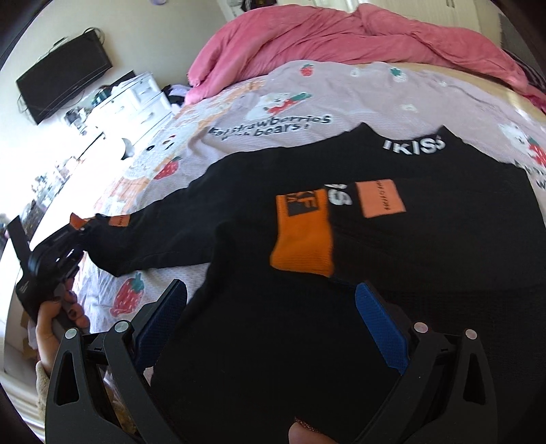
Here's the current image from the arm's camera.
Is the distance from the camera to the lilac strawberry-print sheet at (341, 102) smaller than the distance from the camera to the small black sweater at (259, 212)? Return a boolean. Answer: False
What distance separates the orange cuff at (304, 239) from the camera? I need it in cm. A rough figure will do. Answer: Looks like 18 cm.
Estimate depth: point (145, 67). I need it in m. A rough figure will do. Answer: Roughly 1.29 m.
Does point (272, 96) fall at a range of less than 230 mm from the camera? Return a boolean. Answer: False
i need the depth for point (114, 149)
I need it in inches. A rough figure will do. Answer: Its depth is about 41 in.
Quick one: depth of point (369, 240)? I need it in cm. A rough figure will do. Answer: The depth is 16 cm.
